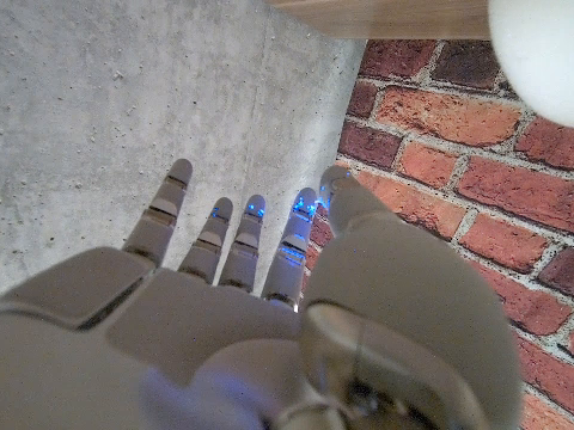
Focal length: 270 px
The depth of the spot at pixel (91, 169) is 13.2 inches.
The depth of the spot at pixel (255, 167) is 21.6 inches.
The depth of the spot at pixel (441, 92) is 17.7 inches.
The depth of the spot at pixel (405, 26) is 16.5 inches.
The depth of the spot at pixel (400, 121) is 19.3 inches.
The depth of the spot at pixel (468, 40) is 16.6 inches.
